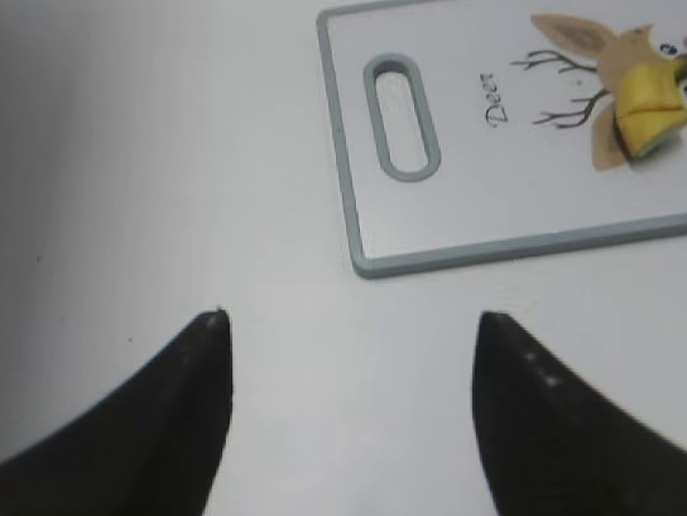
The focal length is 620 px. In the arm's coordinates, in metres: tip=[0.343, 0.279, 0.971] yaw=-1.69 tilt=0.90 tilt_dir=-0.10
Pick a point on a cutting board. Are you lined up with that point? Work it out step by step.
Cutting board: at (438, 252)
Spot straight below the gripper: (351, 486)
Error right in the picture ≈ 0.050 m
Error up in the picture ≈ 0.122 m
Picture right, in the arm's axes = (cos(yaw), sin(yaw)) = (cos(-1.69), sin(-1.69)) = (-0.119, -0.993)
Picture up, in the arm's axes = (-sin(yaw), cos(yaw)) = (0.993, -0.119)
Move = error right × picture right + error up × picture up = 0.050 × (-0.119, -0.993) + 0.122 × (0.993, -0.119) = (0.115, -0.064) m
Target = tip + move = (0.343, 0.279) + (0.115, -0.064) = (0.458, 0.215) m
Distance to move = √(0.115² + (-0.064)²) = 0.132 m
Lined up (within 0.02 m)? 0.132 ≥ 0.02, so no
